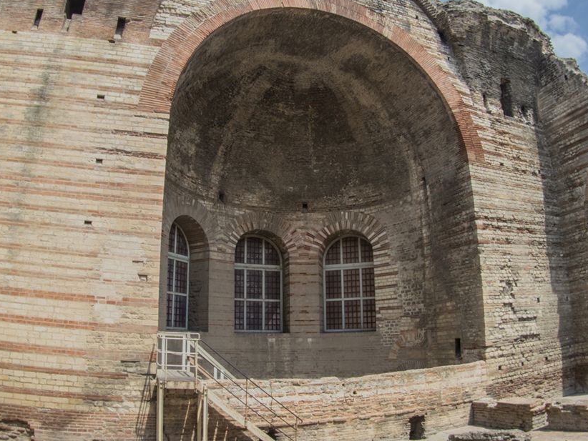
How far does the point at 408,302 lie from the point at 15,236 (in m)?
8.85

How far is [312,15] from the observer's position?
12.5m

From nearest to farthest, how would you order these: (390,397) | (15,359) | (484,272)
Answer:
(15,359), (390,397), (484,272)

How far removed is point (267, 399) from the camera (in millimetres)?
9323

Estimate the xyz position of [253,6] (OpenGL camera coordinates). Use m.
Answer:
(-0.85, 4.51, -11.79)

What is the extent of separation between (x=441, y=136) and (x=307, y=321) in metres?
5.52

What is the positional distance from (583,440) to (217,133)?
9.78 m

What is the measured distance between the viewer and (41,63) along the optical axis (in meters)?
9.87

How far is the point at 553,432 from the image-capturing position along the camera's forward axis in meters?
9.62

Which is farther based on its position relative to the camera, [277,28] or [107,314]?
[277,28]

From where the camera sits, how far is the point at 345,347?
14.1 metres

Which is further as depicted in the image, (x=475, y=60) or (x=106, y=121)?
(x=475, y=60)

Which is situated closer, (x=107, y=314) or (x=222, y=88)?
(x=107, y=314)

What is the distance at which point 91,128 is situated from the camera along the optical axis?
960 centimetres

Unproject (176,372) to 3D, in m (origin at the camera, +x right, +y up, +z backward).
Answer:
(-1.91, -2.46, -9.21)

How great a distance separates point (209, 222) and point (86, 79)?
4.81 m

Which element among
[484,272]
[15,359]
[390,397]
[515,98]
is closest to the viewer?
[15,359]

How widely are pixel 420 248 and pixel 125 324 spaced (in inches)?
296

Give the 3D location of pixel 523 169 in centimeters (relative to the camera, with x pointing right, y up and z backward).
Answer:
(542, 121, -1371)

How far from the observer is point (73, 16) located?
33.8 ft

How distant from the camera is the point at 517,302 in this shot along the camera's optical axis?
1256cm

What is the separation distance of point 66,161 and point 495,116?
980 centimetres

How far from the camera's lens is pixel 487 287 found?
478 inches
